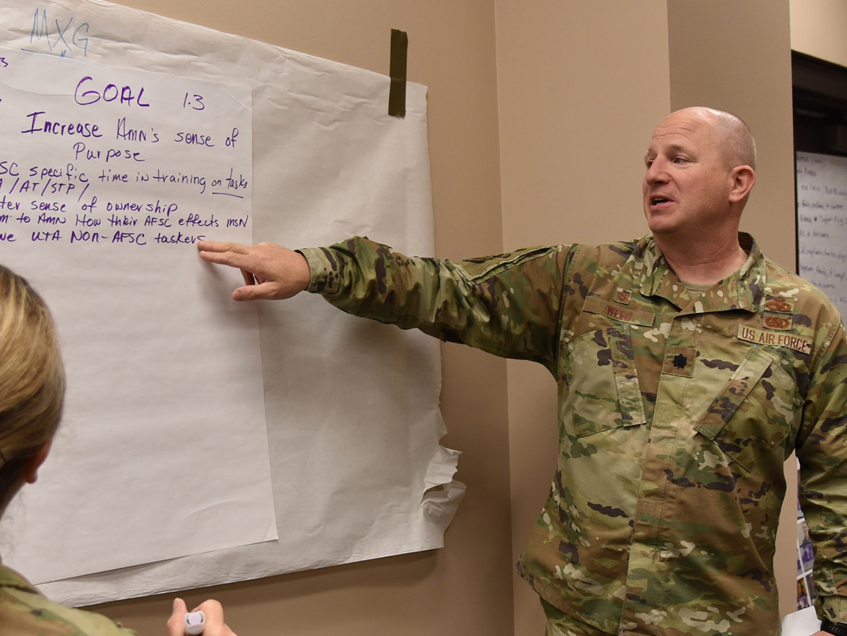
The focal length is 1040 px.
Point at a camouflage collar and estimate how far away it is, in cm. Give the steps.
Pixel: (677, 293)
Opposite edges: (620, 272), (764, 286)
Apparent size = √((764 − 620)² + (286 − 272)²) = 145 px
Real size ≈ 23.0 cm
Depth = focal length × real size / apparent size = 1040 × 23.0 / 145 = 165.0 cm
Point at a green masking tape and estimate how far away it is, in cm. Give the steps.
Pixel: (397, 73)
Opposite edges: (395, 117), (399, 31)
Apparent size = √((399 − 395)² + (117 − 31)²) = 86 px
Real size ≈ 15.5 cm
Depth = focal length × real size / apparent size = 1040 × 15.5 / 86 = 187.4 cm
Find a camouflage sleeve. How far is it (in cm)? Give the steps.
Pixel: (450, 295)
Opposite edges: (311, 272), (557, 311)
Apparent size = √((557 − 311)² + (311 − 272)²) = 249 px
Real size ≈ 41.1 cm
Depth = focal length × real size / apparent size = 1040 × 41.1 / 249 = 171.7 cm
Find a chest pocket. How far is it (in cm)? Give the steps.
Pixel: (753, 410)
Opposite edges: (728, 455), (778, 364)
Apparent size = √((778 − 728)² + (455 − 364)²) = 104 px
Real size ≈ 15.8 cm
Depth = focal length × real size / apparent size = 1040 × 15.8 / 104 = 158.0 cm
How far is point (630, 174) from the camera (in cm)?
192.2
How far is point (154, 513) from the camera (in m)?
1.55
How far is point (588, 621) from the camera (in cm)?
163.2
